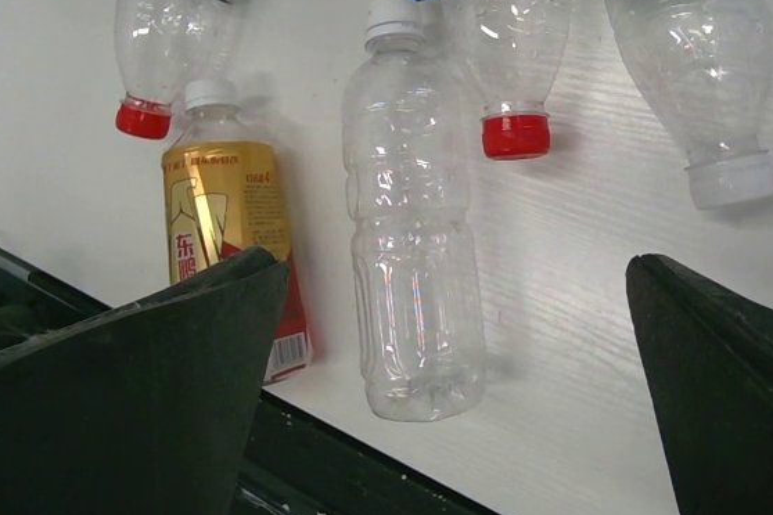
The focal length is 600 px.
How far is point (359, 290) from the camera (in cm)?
29.3
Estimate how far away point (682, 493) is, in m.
0.113
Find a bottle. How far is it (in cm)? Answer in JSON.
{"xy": [417, 292], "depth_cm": 28.2}
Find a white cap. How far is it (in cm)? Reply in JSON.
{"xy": [730, 182], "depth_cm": 23.9}
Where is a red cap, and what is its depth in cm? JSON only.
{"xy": [514, 137], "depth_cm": 27.8}
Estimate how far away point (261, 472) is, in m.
0.390
